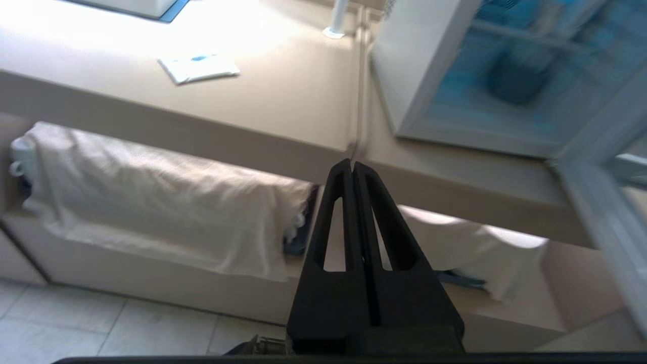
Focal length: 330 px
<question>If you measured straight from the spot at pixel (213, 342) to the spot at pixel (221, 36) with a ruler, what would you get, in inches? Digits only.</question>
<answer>37.9</answer>
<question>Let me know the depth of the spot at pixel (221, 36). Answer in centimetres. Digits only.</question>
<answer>74.9</answer>
